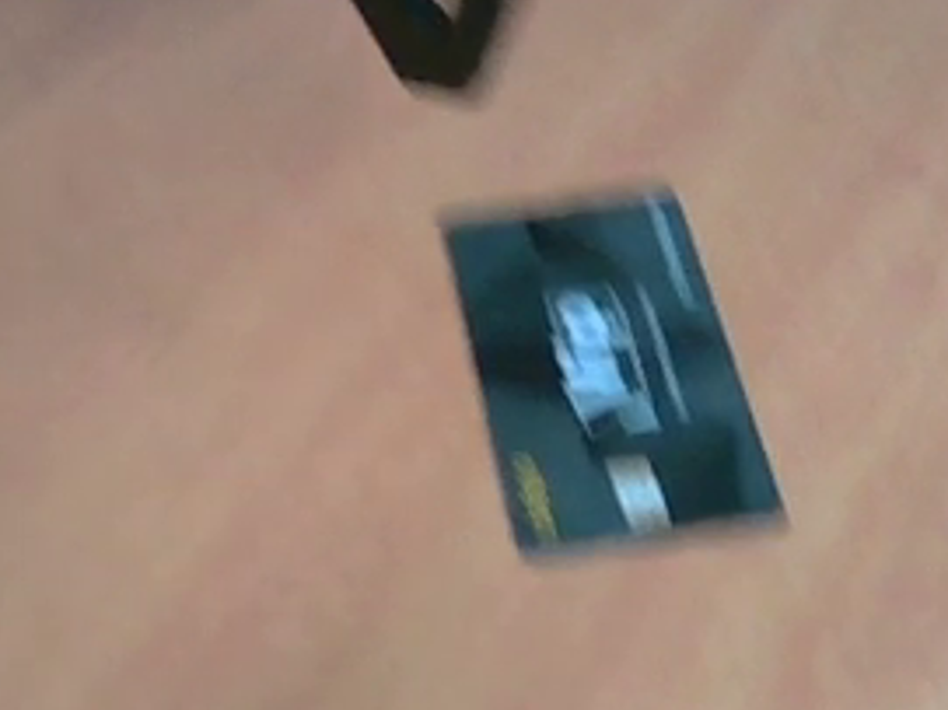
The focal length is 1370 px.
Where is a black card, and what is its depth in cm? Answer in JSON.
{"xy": [624, 428], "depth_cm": 27.7}
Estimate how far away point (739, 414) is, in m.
0.278
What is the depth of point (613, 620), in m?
0.257
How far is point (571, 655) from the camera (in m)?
0.254
